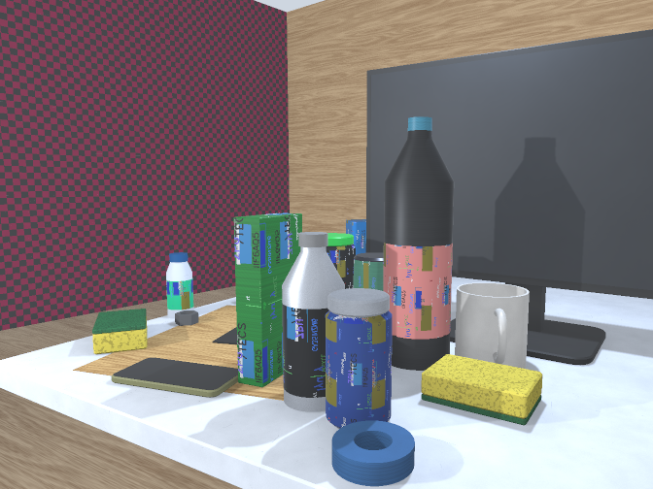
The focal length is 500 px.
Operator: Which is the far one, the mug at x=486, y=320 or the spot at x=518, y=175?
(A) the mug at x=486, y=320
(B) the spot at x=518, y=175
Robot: B
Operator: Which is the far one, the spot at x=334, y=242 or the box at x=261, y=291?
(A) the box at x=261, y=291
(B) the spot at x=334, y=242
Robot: B
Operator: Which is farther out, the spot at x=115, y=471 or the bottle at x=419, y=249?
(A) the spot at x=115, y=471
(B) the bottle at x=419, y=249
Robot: A
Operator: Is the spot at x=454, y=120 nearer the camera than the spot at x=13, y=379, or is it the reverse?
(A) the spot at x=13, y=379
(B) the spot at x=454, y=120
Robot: A
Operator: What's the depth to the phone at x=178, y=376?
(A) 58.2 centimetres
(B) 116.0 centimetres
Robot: A
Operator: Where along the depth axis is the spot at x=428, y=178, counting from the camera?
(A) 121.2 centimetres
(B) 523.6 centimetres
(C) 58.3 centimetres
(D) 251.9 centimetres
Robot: C
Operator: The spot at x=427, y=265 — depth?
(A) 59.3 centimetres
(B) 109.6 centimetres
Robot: A
